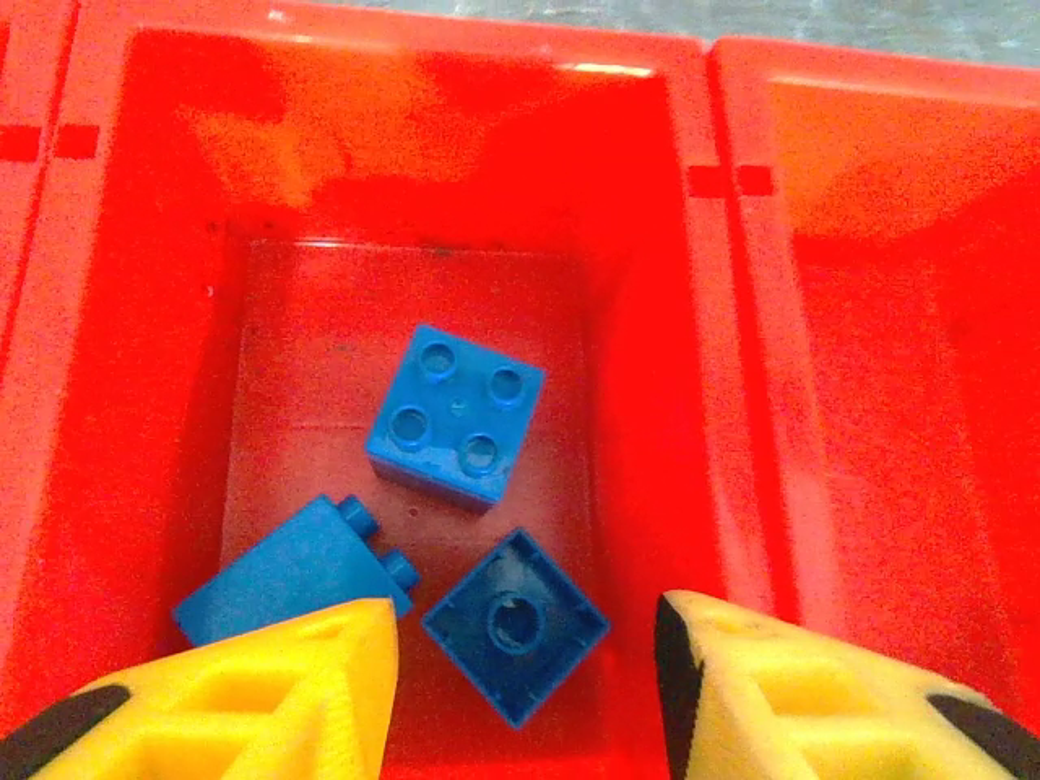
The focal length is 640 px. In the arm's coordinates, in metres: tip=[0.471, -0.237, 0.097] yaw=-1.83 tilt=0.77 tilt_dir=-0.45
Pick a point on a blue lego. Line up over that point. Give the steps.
Blue lego: at (514, 624)
Going straight down, the gripper lands at: (480, 614)
Offset right in the image: about 0.008 m
Offset up in the image: about -0.002 m
Image right, in the arm's axes = (cos(yaw), sin(yaw)) = (cos(-1.83), sin(-1.83)) = (-0.256, -0.967)
Image up, in the arm's axes = (-sin(yaw), cos(yaw)) = (0.967, -0.256)
Move = offset right * image right + offset up * image up = 0.008 * (-0.256, -0.967) + (-0.002) * (0.967, -0.256) = (-0.004, -0.007) m
Target = tip + move = (0.471, -0.237) + (-0.004, -0.007) = (0.467, -0.244) m
Distance to move = sqrt((-0.004)^2 + (-0.007)^2) = 0.008 m
Lined up already (within 0.02 m)? 0.008 < 0.02, so yes
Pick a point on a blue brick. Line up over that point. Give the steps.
Blue brick: at (452, 421)
Going straight down, the gripper lands at: (480, 614)
Offset right in the image: about -0.008 m
Offset up in the image: about 0.040 m
Image right, in the arm's axes = (cos(yaw), sin(yaw)) = (cos(-1.83), sin(-1.83)) = (-0.256, -0.967)
Image up, in the arm's axes = (-sin(yaw), cos(yaw)) = (0.967, -0.256)
Move = offset right * image right + offset up * image up = -0.008 * (-0.256, -0.967) + 0.040 * (0.967, -0.256) = (0.041, -0.003) m
Target = tip + move = (0.471, -0.237) + (0.041, -0.003) = (0.512, -0.240) m
Distance to move = sqrt(0.041^2 + (-0.003)^2) = 0.041 m
Lined up already (within 0.02 m)? 0.041 >= 0.02, so no
